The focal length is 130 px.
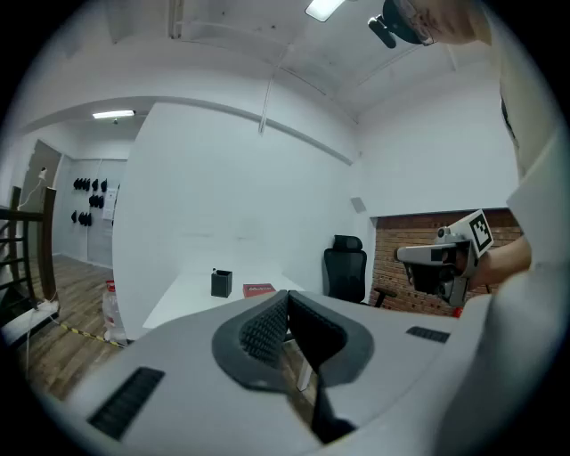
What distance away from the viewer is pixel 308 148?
1.289m

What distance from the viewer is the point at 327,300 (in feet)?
0.306

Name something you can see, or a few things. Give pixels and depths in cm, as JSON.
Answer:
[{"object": "holder", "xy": [221, 284], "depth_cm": 58.8}]

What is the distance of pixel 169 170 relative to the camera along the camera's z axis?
72.6 centimetres

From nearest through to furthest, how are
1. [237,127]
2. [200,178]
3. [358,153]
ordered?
[200,178], [237,127], [358,153]

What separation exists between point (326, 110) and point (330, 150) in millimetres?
624

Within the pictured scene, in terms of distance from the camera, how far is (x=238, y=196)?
962 millimetres

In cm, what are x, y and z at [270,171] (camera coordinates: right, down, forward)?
(-12.9, -46.5, 108.6)

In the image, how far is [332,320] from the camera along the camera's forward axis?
0.067 meters

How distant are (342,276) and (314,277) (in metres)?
0.275

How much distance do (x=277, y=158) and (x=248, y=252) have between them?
84.2 centimetres

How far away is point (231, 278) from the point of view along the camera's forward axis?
2.204 feet

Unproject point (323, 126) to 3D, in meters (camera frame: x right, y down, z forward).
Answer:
(0.451, -1.186, 1.340)

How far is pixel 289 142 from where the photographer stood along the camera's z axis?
1183 mm

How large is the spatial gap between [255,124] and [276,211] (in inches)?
32.39

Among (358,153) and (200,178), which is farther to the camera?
(358,153)

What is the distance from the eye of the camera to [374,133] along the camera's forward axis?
1.442m

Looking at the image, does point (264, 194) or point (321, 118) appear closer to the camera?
point (264, 194)
